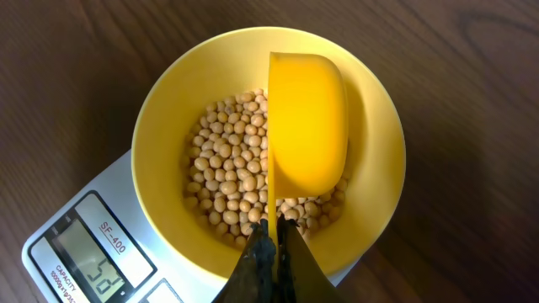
Say the depth of the bowl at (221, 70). Answer in a sentence.
=> I'd say 14.9 cm.
Which horizontal and vertical shift centers the end effector on the bowl? Reply in plain English.
=> Needs 2.5 cm left and 4.9 cm up to point at the bowl.
Figure out the three-component gripper-frame offset to the small yellow scoop at (307, 117). Reply in plain English.
=> 1.4 cm right, 4.3 cm up and 1.6 cm forward in the hand's frame.
